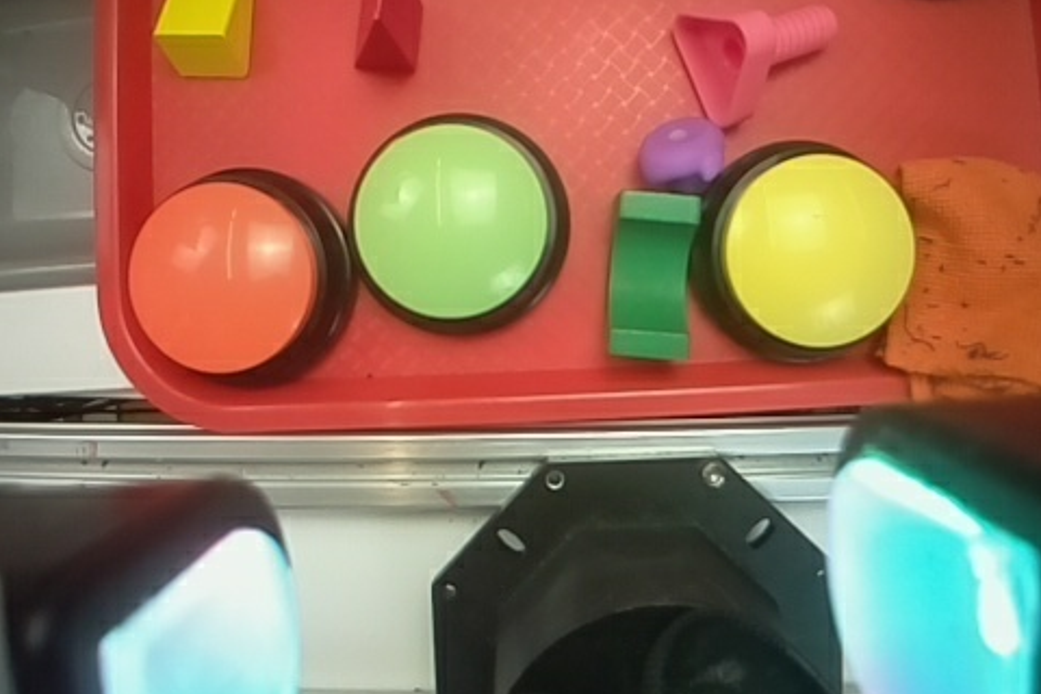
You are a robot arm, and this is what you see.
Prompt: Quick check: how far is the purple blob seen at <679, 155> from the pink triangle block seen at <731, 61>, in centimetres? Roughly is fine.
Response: The distance is about 4cm.

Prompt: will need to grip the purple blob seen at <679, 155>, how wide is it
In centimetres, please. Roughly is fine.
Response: I'd say 3cm.

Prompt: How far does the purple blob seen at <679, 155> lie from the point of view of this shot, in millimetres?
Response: Around 269mm.

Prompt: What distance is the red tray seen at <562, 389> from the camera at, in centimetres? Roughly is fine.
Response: Somewhere near 28cm.

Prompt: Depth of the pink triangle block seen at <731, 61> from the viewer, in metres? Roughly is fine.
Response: Approximately 0.27m.

